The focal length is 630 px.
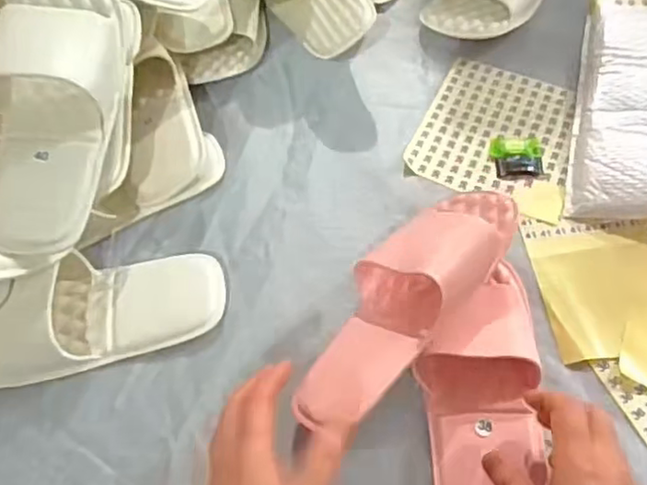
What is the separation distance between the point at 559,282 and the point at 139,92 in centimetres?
43.5

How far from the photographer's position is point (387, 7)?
71.8cm

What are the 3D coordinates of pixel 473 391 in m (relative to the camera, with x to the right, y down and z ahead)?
(0.115, 0.114, 0.477)

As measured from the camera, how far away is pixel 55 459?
1.646 feet

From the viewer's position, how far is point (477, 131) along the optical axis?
24.28 inches

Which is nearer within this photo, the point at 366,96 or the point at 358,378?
the point at 358,378

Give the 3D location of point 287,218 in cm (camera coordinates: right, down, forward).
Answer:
(-3.2, -2.2, 57.9)

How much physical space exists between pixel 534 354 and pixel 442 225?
0.413ft

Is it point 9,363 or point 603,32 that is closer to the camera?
point 9,363

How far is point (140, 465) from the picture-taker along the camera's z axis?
494 millimetres

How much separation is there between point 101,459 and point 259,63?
16.09 inches

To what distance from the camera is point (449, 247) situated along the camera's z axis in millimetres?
463

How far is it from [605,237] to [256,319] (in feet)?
1.037

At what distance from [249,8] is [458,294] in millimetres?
414

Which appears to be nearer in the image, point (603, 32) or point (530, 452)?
point (530, 452)

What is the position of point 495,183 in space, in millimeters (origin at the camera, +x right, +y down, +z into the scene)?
(164, -56, 584)

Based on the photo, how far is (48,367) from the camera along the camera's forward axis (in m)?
0.511

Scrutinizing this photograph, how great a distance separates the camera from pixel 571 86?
0.635 m

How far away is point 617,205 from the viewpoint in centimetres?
54.0

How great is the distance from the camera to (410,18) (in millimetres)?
702

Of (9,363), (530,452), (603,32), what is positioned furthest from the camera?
(603,32)

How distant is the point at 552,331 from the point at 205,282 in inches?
11.49

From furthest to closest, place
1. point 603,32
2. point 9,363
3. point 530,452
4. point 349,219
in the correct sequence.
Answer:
point 603,32, point 349,219, point 9,363, point 530,452
